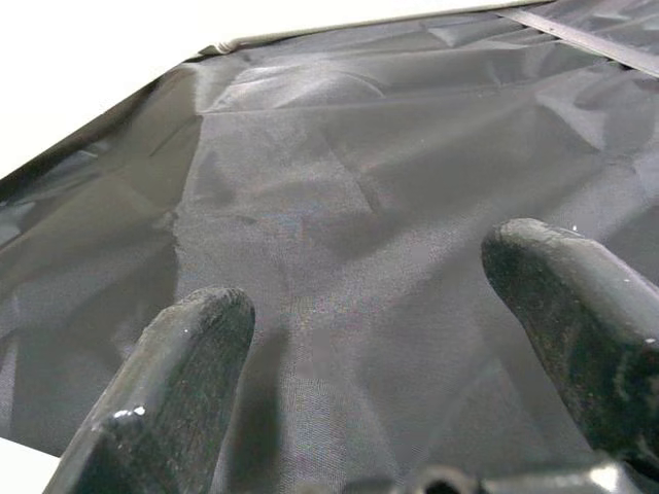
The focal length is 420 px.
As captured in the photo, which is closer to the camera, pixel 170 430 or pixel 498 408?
pixel 170 430

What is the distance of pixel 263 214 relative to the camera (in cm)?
19.7

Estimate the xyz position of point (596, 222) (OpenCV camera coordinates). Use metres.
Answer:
(0.110, -0.008, 0.170)

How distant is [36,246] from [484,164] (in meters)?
0.219

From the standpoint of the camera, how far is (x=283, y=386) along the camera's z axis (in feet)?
0.428

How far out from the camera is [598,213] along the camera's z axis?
0.569 feet

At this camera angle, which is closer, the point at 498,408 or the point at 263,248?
the point at 498,408

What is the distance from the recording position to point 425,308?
0.493 feet

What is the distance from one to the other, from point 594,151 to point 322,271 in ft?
0.490

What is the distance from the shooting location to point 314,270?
0.169 meters

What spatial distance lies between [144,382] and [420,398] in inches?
3.52

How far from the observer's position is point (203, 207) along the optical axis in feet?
0.679

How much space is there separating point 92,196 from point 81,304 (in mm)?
89

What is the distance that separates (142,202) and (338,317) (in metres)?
0.131

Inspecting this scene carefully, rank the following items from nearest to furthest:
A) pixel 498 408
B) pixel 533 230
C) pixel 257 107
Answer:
pixel 533 230 → pixel 498 408 → pixel 257 107

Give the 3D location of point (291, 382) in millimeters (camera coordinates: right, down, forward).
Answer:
(-12, 44, 132)

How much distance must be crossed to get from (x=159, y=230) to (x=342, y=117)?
127 mm

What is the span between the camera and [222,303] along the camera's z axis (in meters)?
0.087

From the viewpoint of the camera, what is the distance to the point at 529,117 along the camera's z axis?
233 mm

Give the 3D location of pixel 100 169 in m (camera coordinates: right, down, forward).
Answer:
(-0.141, -0.045, 0.257)

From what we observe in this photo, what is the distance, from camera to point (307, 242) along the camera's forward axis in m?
0.180

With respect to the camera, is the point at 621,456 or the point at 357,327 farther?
the point at 357,327

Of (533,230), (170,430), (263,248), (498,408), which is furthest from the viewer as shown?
(263,248)
